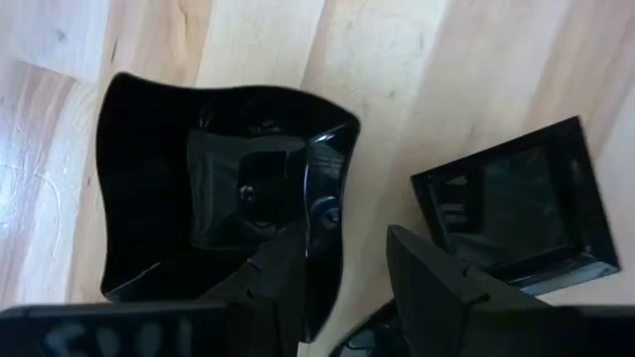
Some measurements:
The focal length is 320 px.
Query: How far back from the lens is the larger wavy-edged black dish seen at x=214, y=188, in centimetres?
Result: About 12.7 centimeters.
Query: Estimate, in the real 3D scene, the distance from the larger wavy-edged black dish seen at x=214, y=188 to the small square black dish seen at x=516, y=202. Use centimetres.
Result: About 12.0 centimeters.
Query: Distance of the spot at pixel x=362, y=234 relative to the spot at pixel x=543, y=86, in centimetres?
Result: About 10.3 centimeters.
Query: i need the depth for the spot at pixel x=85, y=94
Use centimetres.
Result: About 14.6 centimeters.
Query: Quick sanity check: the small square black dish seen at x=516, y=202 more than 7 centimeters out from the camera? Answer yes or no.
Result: Yes.
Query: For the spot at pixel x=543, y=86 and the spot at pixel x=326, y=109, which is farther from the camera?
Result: The spot at pixel x=543, y=86.
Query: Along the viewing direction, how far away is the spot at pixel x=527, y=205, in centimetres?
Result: About 12.7 centimeters.
